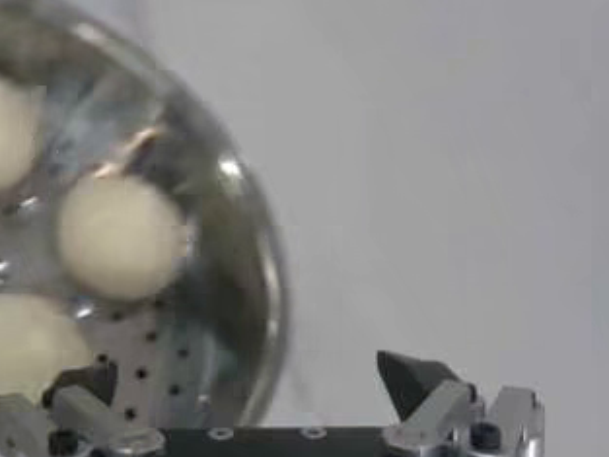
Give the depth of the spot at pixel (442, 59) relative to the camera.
about 21.1 in
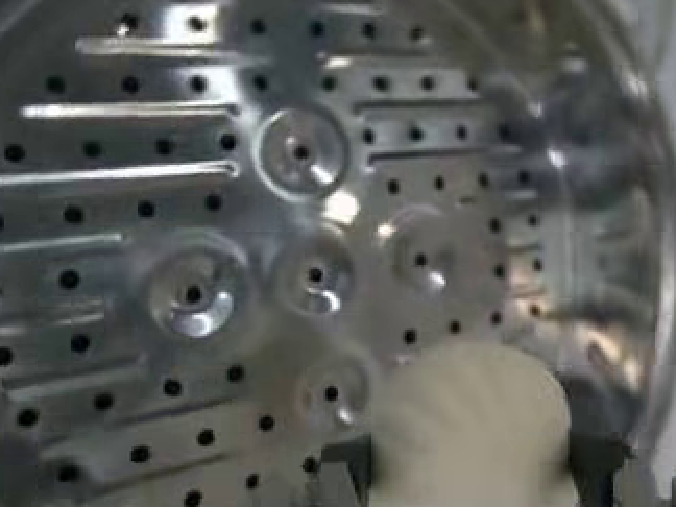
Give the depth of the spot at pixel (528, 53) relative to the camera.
about 12.5 in
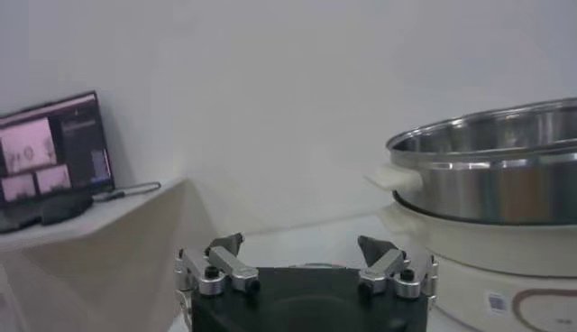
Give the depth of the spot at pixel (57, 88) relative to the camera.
about 30.4 in
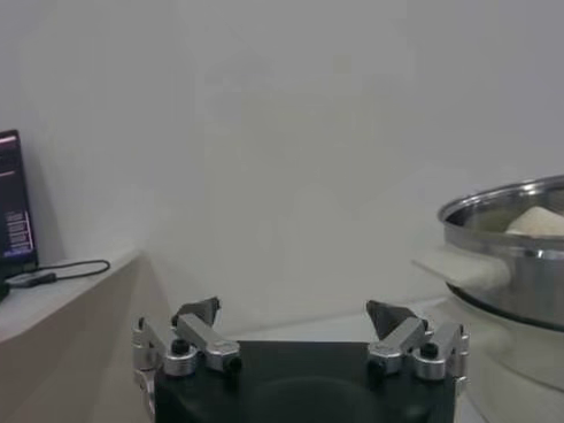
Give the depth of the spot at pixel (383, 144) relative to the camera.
about 26.8 in
